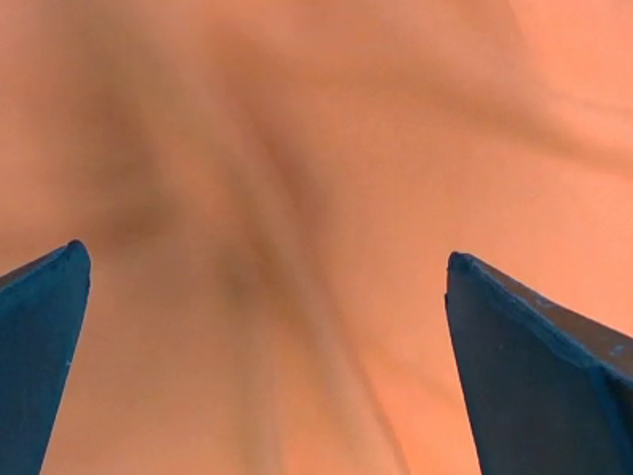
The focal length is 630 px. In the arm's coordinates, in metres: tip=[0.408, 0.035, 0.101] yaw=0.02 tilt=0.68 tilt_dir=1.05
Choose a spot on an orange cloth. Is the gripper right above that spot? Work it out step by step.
Orange cloth: pixel (367, 40)
Going straight down, the gripper lands at: (183, 170)
Error right in the image ≈ 0.070 m
Error up in the image ≈ 0.045 m
Image right, in the arm's axes = (cos(yaw), sin(yaw)) = (cos(0.02), sin(0.02)) = (1.000, 0.020)
Image up, in the arm's axes = (-sin(yaw), cos(yaw)) = (-0.020, 1.000)
Move = error right × image right + error up × image up = 0.070 × (1.000, 0.020) + 0.045 × (-0.020, 1.000) = (0.069, 0.046) m
Goal = tip + move = (0.408, 0.035) + (0.069, 0.046) = (0.477, 0.081) m
Length of the move = √(0.069² + 0.046²) = 0.083 m
Lined up (within 0.02 m)? 0.083 ≥ 0.02, so no
